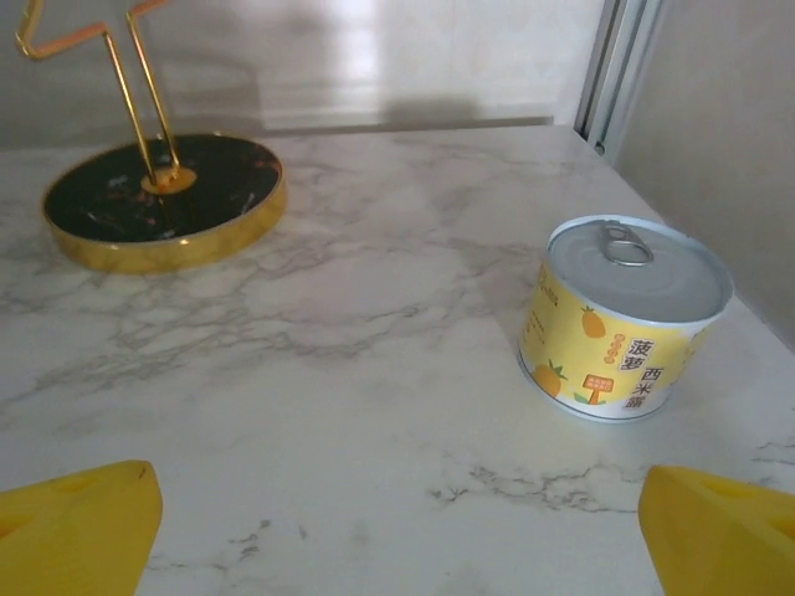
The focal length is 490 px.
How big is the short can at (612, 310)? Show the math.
Physical size ≈ 9.5 cm
Edge pixels: (553, 399), (668, 227)
Size in pixels = √((668 − 553)² + (399 − 227)²) = 207 px
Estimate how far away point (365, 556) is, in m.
0.175
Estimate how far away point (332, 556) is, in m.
0.175
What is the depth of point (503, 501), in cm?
19.1
